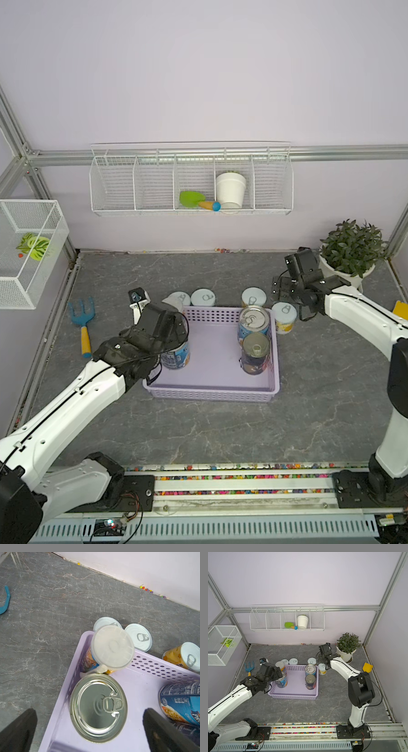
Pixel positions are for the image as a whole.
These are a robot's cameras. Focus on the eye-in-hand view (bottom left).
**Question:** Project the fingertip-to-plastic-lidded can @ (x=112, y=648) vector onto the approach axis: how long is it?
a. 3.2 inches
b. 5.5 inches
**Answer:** a

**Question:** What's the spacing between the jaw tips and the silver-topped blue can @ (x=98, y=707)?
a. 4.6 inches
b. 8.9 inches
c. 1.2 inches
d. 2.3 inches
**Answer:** d

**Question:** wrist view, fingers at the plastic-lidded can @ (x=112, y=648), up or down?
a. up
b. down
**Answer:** a

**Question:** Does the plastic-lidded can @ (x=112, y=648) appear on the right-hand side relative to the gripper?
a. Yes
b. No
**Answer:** a

